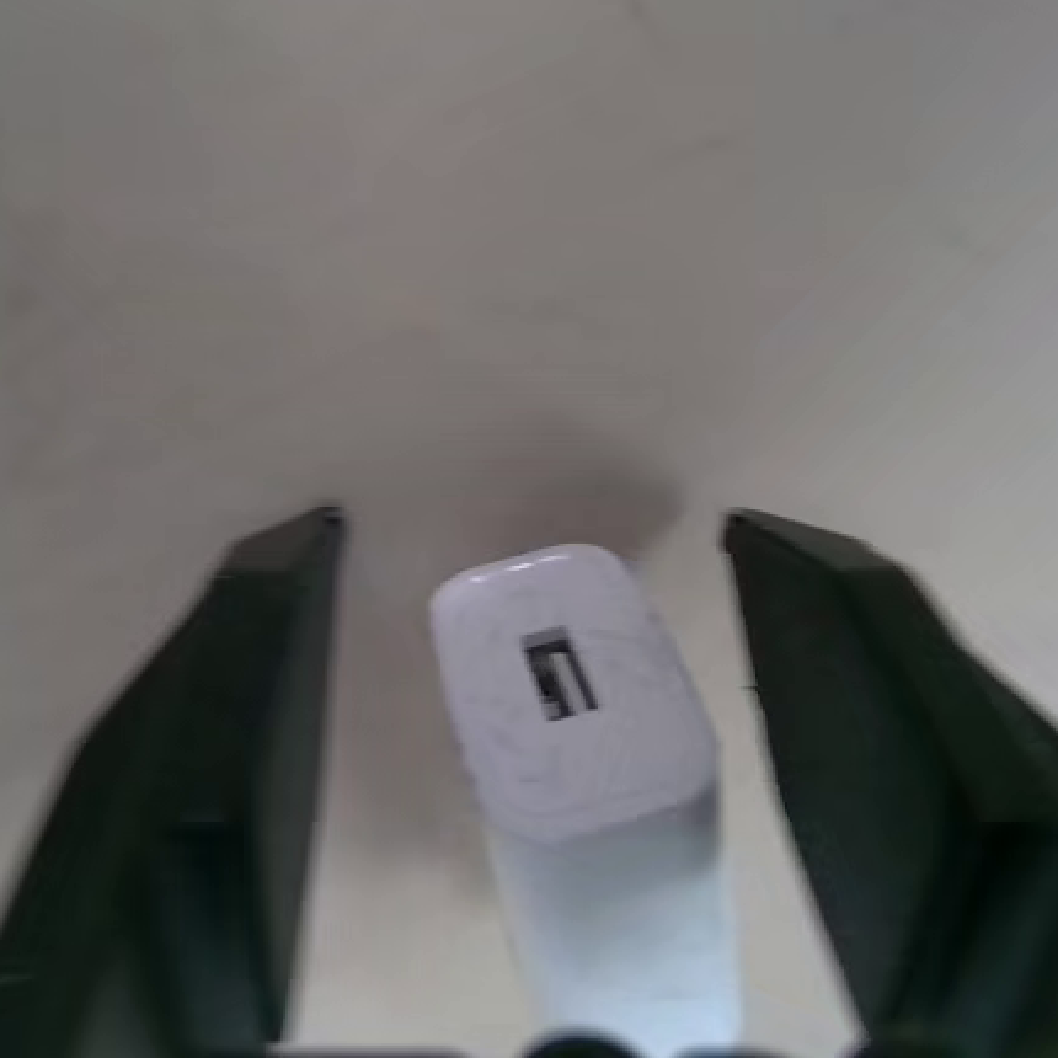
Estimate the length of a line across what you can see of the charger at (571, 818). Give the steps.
True size ≈ 2.0 cm
Edge pixels: (491, 840), (719, 779)
Apparent size = √((719 - 491)² + (840 - 779)²) = 236 px
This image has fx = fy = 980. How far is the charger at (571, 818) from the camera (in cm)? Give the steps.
Distance = focal length · true size / apparent size = 980 · 2.0 / 236 = 8.3 cm
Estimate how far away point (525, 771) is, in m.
0.085
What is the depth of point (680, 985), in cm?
9.3
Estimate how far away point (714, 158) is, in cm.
9.6
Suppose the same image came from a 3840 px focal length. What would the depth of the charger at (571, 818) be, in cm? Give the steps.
Distance = focal length · true size / apparent size = 3840 · 2.0 / 236 = 32.5 cm
